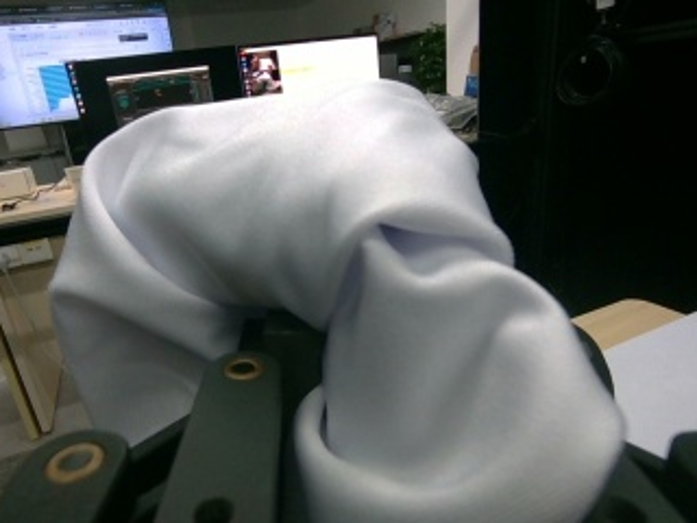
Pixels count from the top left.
(1) Estimate the camera's range to pixel (70,44). A rough figure will do.
Solution: about 3.6 metres
(2) Looking at this photo, what's the depth of pixel (238,90)? A rough figure will do.
Solution: about 1.8 metres
(3) Distance, pixel (432,421) to pixel (238,90)? A rough figure will do.
Solution: about 1.9 metres
(4) The white cloth located at (329,271) closer than pixel (112,27)?
Solution: yes
(5) What is the depth value of pixel (534,177)? A rough figure will do.
Solution: about 1.5 metres
(6) Camera distance of pixel (221,90)? A rough figure will do.
Solution: about 1.8 metres
(7) Judging from the image, how far is the white cloth located at (329,271) from pixel (112,27)? A rough figure will do.
Solution: about 4.6 metres
(8) distance pixel (534,177) and pixel (70,44)
A rough figure will do.
Solution: about 3.9 metres
